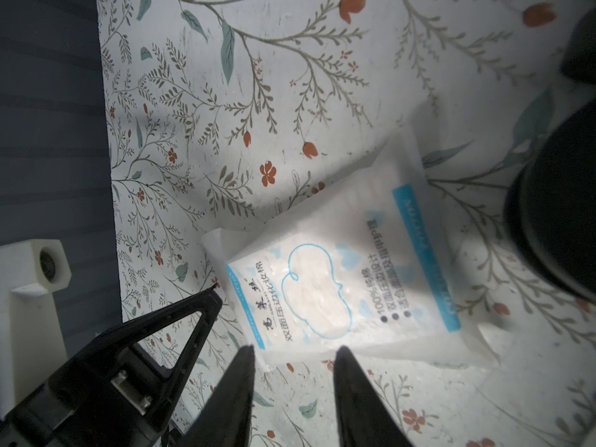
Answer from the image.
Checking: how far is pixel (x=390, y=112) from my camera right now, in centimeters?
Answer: 13.0 cm
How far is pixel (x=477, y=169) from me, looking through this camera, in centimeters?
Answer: 11.4 cm
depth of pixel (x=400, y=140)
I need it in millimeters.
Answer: 128 mm
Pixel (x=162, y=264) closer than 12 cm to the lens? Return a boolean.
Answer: False
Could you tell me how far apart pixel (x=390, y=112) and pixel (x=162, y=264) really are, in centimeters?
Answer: 29.4 cm
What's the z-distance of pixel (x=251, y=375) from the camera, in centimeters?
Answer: 8.2 cm
